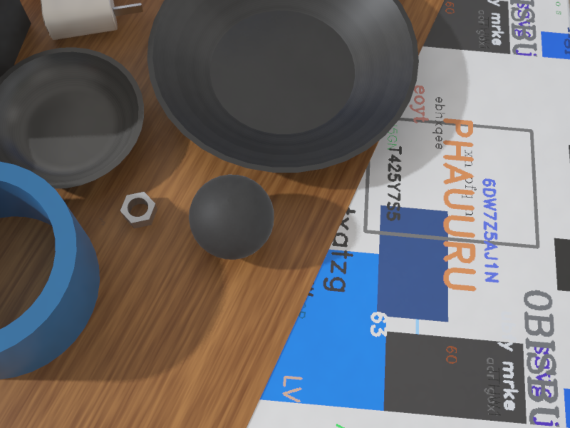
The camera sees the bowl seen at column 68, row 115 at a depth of 38.7 centimeters.
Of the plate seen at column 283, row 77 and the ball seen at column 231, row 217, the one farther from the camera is the plate.
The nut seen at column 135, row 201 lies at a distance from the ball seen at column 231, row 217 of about 6.9 centimeters.
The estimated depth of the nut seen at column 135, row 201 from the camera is 36.9 centimeters.
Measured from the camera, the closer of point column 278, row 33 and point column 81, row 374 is point column 81, row 374.
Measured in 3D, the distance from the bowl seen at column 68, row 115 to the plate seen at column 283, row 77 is 12.3 centimeters.
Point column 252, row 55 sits 40.6 centimeters from the camera.
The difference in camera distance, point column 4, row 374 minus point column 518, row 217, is -5.0 centimeters.
